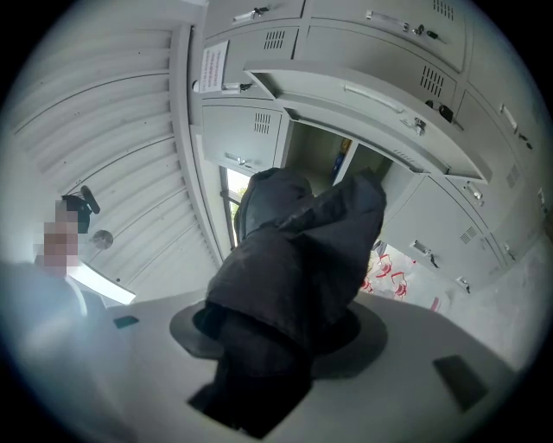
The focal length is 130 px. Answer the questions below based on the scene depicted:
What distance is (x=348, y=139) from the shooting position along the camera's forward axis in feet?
1.770

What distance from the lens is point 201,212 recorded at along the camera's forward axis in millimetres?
1911

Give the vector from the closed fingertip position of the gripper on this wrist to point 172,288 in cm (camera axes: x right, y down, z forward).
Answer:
(-213.2, 137.8, 197.9)

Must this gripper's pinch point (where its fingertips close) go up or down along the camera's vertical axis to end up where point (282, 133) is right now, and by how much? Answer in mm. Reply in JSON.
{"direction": "up", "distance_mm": 340}

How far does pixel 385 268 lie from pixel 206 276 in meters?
3.871

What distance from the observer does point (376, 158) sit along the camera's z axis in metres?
0.574

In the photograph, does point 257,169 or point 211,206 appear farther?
point 211,206

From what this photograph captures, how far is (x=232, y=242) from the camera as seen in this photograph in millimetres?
3018

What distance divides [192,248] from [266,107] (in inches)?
107.15

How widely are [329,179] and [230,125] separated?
1.891 ft

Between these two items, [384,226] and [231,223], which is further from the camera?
[231,223]

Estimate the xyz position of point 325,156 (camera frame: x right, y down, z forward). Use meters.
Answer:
(0.297, -0.380, 0.711)

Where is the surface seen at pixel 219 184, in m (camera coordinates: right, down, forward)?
(-0.861, -0.524, 1.849)

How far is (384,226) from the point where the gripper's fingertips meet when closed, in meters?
0.489

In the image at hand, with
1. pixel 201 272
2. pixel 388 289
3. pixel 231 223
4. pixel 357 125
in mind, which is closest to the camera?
pixel 357 125

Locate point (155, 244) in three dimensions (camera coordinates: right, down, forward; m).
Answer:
(-1.777, 0.369, 1.493)

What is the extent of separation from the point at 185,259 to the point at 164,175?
1.677m

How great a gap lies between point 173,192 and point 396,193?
2.179 meters

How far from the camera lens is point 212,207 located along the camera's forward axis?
1955 millimetres

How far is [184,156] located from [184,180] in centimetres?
43.6

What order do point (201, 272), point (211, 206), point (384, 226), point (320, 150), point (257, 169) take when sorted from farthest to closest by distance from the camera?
point (201, 272) > point (211, 206) > point (320, 150) > point (257, 169) > point (384, 226)

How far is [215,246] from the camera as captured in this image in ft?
8.916

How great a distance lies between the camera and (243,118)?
41.6cm

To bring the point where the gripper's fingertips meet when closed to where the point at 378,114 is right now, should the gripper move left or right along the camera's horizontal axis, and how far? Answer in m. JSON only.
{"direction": "right", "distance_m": 0.174}

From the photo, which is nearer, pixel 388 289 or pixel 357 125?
pixel 357 125

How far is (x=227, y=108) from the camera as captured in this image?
1.346 feet

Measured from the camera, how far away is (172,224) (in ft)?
5.545
